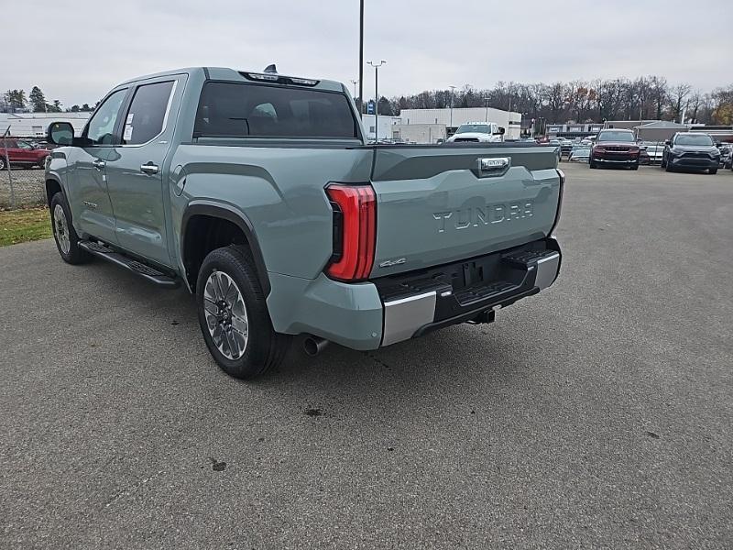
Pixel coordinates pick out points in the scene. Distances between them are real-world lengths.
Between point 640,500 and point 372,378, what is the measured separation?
5.55 feet

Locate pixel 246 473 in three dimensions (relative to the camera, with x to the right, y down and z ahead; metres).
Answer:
(-0.57, 0.94, 2.61)

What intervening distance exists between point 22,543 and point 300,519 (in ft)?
3.55

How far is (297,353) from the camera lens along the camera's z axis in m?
3.97

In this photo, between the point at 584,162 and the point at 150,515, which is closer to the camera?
the point at 150,515

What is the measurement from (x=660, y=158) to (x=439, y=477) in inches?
1309

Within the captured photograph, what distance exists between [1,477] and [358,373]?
6.61 feet

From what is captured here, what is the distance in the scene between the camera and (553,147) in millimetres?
3803

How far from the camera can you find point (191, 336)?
14.0 feet

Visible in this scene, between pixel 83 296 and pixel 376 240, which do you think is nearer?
pixel 376 240

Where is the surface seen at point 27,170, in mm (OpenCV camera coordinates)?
(-13169, -4034, 21234)

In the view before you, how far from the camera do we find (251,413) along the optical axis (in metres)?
3.15

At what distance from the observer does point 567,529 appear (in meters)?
2.27

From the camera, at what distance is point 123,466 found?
264cm

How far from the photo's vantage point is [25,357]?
3.87m

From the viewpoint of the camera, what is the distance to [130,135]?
448 centimetres

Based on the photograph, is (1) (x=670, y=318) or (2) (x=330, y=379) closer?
(2) (x=330, y=379)

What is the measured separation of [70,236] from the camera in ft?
20.0

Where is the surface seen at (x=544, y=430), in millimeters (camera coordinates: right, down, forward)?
(980, 854, 3010)

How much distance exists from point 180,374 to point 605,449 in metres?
2.61

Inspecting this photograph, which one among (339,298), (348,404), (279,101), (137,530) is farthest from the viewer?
(279,101)

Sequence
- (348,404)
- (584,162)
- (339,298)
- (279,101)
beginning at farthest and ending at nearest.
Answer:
(584,162) → (279,101) → (348,404) → (339,298)

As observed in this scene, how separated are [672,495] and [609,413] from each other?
75 cm
